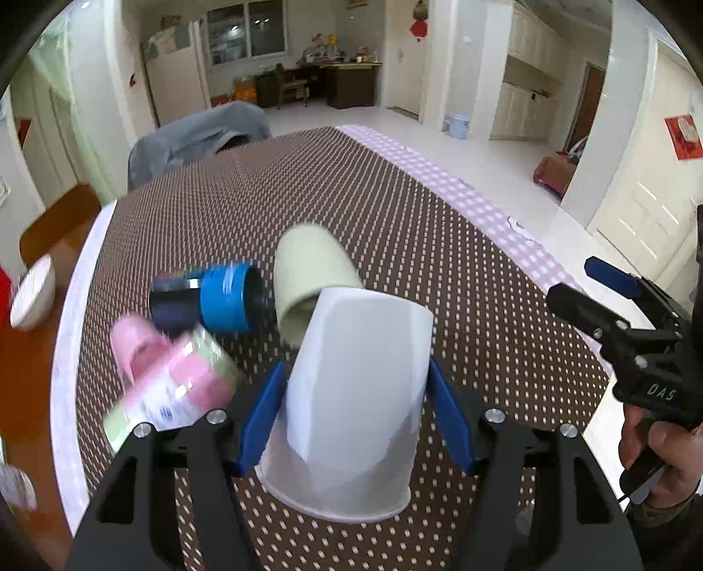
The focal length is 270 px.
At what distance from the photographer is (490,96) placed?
7.380 ft

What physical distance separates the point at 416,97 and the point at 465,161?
1.620 metres

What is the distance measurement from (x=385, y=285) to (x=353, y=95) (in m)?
3.901

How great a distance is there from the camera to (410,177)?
442mm

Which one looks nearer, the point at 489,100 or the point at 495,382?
the point at 495,382

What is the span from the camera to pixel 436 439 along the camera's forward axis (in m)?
0.193

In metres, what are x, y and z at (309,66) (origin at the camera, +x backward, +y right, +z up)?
(-3.159, -0.706, 3.665)

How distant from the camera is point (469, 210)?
1.279 feet

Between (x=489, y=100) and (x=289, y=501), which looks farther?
(x=489, y=100)

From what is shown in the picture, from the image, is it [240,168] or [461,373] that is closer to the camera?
[461,373]

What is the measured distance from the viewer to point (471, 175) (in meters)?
1.963

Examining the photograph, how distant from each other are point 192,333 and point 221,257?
165 millimetres

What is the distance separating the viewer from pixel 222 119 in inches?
25.90

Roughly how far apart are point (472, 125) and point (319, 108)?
2.109 meters

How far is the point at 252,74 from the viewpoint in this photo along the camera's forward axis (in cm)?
310.7

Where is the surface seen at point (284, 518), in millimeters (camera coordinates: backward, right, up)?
(-147, -52, -169)

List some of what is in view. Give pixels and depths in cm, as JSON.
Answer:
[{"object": "pale green cup", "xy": [308, 281], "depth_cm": 19.6}, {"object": "white cup", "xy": [356, 395], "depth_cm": 9.6}]

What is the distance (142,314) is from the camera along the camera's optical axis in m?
0.259
